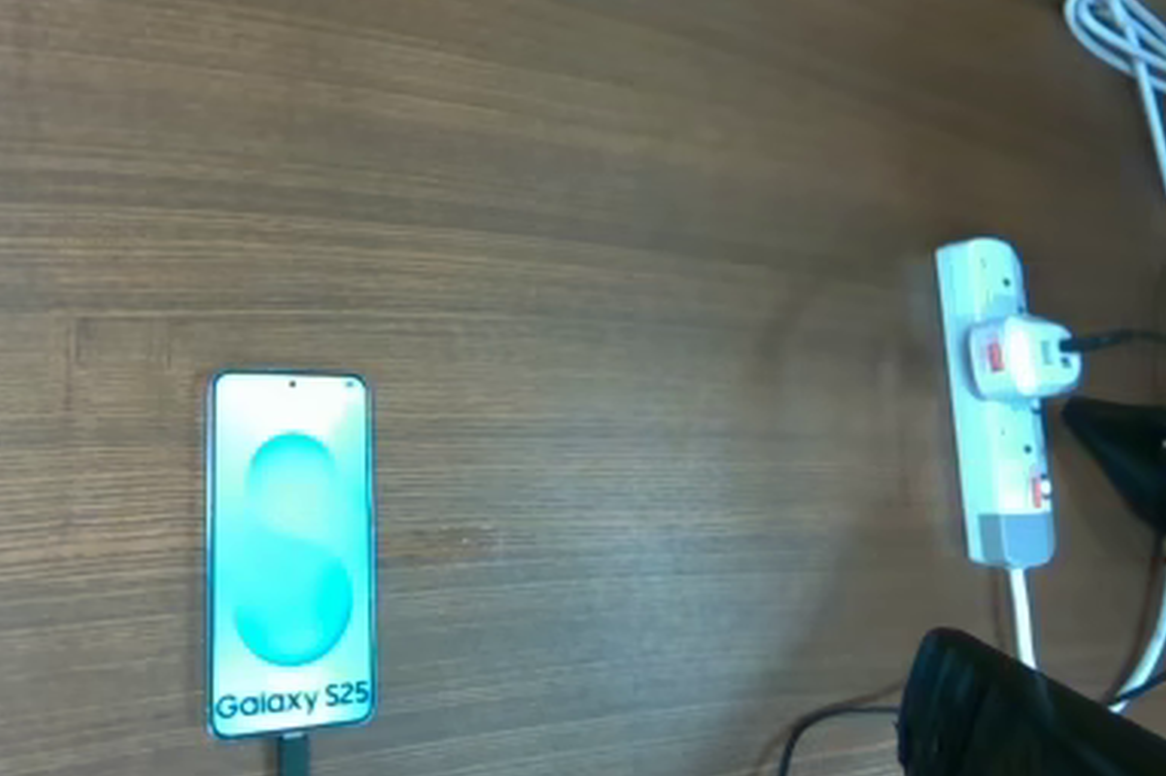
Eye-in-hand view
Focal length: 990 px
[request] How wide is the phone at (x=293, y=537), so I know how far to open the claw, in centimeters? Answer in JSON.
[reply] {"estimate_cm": 6.9}
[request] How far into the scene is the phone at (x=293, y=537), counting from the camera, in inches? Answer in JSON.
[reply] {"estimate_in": 16.1}
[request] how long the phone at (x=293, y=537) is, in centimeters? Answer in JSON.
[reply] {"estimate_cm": 14.4}
